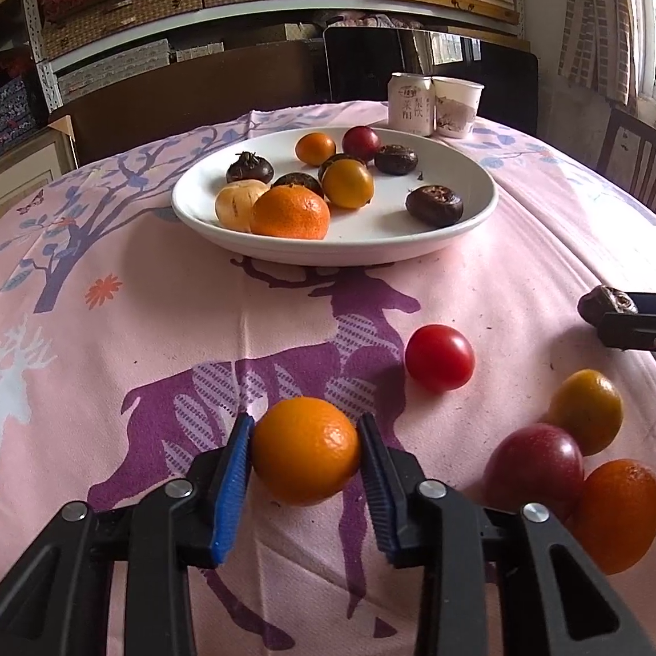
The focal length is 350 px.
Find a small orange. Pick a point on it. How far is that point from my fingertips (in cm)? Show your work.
Where the fingertips would meet: at (303, 428), depth ≈ 13.1 cm
Small orange: at (305, 449), depth ≈ 9.8 cm
Forward = object depth − fingertip depth = 9.8 − 13.1 = -3.3 cm
Right of the fingertips ≈ 0.1 cm
Down from the fingertips ≈ -0.2 cm
Total distance = √(forward² + right² + down²) = √((-3.3)² + 0.1² + (-0.2)²) = 3.3 cm
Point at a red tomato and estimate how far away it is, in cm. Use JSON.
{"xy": [438, 357], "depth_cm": 13.8}
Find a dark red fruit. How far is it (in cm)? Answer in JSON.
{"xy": [534, 464], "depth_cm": 8.7}
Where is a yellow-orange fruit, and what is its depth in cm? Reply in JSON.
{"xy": [585, 411], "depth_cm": 10.2}
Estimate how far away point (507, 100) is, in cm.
99.1
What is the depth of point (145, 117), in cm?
88.3
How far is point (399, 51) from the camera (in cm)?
178.4
